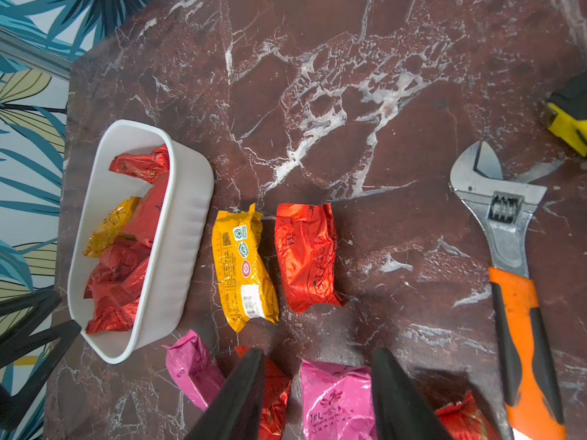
camera-to-orange-handled wrench at pixel (512, 234) distance: 160 mm
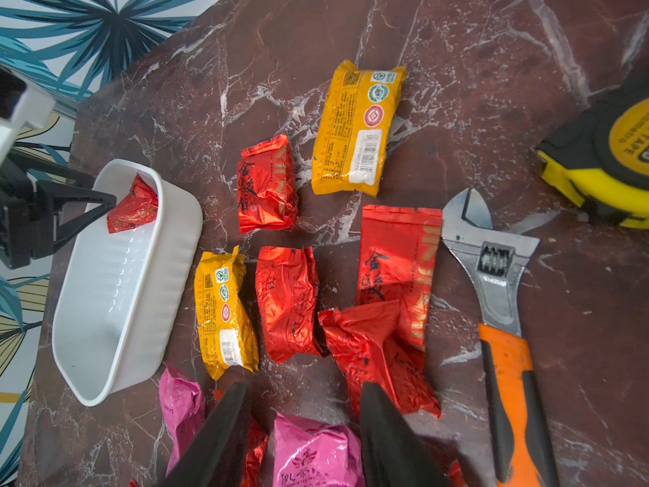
camera-to-orange handle at pixel (510, 382) distance: 168 mm
